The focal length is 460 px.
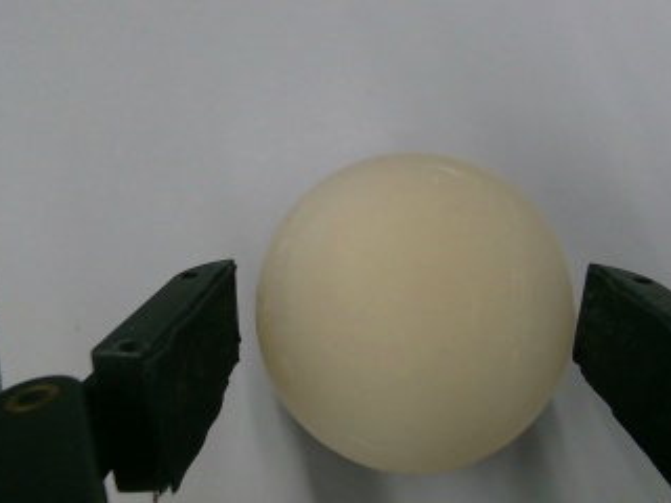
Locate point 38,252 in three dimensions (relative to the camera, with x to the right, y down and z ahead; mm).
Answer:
(-86, 0, 136)

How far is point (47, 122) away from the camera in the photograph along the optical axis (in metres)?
0.146

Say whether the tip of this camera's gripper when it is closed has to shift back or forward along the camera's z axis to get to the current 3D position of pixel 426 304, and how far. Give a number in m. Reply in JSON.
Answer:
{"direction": "back", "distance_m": 0.025}

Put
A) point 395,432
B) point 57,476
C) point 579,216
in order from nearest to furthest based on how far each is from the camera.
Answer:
point 57,476 < point 395,432 < point 579,216

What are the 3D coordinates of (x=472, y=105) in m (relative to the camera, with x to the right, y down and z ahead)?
(0.041, -0.044, 0.134)

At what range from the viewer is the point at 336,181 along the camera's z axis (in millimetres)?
101

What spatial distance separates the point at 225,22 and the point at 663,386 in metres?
0.151

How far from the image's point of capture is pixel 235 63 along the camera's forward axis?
144 mm

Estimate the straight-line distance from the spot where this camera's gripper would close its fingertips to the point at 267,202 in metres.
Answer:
0.046

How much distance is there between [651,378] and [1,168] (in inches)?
6.88

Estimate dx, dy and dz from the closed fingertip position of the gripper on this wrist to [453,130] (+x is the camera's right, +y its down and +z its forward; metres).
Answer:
(0.020, -0.042, 0.021)

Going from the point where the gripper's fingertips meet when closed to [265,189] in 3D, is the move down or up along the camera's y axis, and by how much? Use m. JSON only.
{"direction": "up", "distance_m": 0.024}

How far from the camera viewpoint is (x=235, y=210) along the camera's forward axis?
13.4 centimetres

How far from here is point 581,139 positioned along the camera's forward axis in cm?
12.8

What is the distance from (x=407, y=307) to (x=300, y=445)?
2.17 inches

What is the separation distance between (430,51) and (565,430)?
0.115 m

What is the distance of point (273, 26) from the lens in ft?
0.479

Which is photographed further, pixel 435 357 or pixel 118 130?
pixel 118 130

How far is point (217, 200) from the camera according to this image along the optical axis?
135mm

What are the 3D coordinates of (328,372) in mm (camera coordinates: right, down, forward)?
(-1, 23, 87)

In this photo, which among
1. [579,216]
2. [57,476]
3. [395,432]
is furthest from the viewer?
[579,216]

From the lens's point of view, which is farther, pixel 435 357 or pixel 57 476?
pixel 435 357

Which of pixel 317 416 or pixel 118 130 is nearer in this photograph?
pixel 317 416

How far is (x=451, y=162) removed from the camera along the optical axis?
99 millimetres

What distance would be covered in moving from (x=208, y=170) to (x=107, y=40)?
58mm

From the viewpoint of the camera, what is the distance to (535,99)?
5.21 inches

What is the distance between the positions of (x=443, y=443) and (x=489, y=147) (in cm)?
8.5
